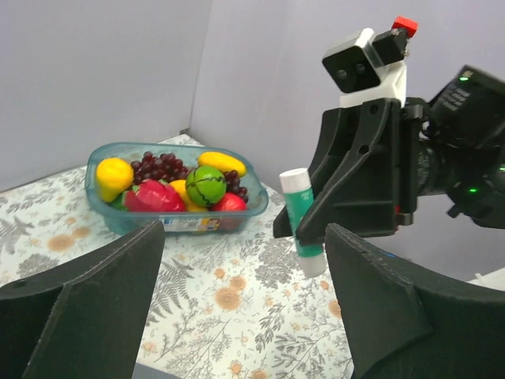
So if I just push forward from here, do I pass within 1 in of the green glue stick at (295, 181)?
no

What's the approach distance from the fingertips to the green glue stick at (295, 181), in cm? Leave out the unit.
5.5

